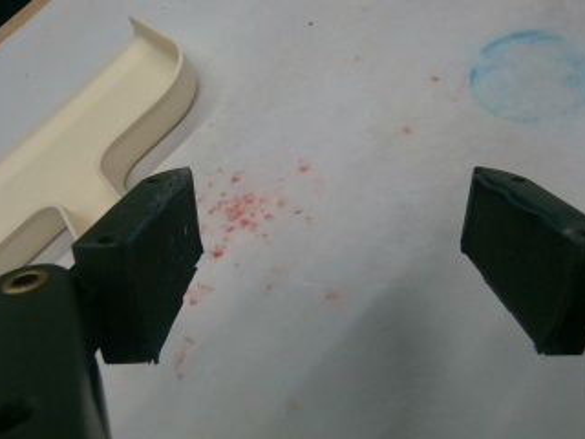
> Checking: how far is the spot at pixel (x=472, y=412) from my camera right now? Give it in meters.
approx. 0.109 m
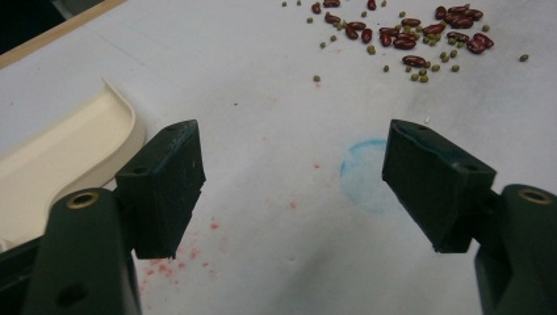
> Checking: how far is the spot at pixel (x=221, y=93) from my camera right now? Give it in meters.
approx. 0.226 m
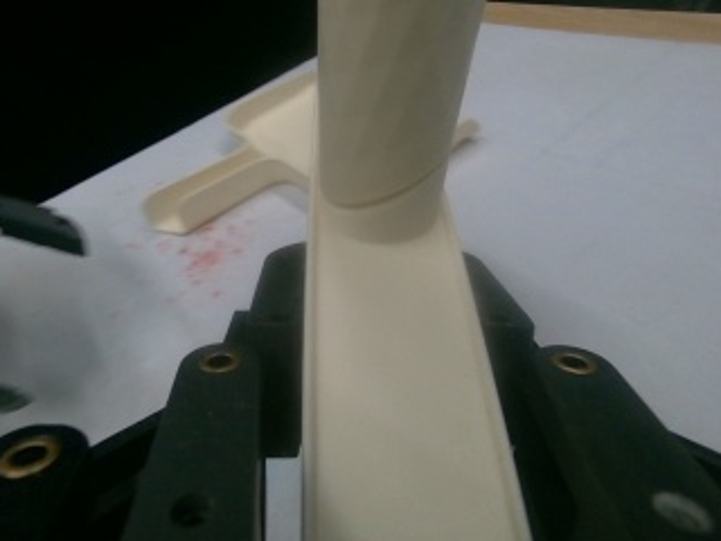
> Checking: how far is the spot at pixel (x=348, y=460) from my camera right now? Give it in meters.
approx. 0.067 m
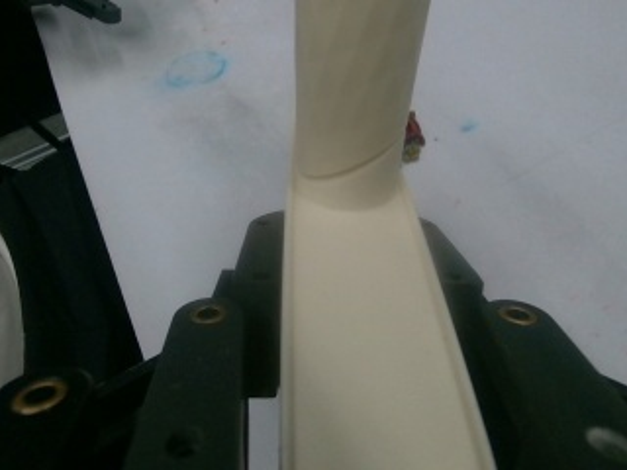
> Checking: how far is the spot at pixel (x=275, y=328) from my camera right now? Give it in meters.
approx. 0.078 m
